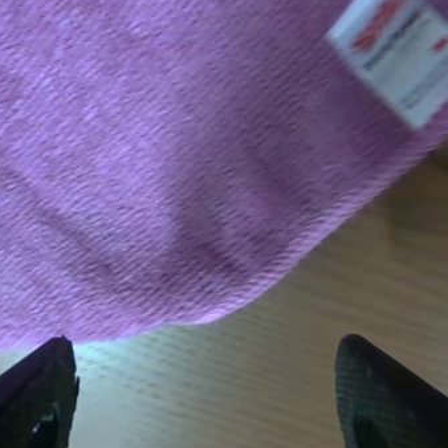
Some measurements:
**If you want to line up with the white tag, is it a left or a right move?**
right

**Horizontal alignment with the soft orchid-purple microfibre cloth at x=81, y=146 requires moving which way, left or right?**
left

**How far must I push the gripper forward so the fingertips line up with the soft orchid-purple microfibre cloth, in inches? Roughly is fine. Leave out the unit.**
2

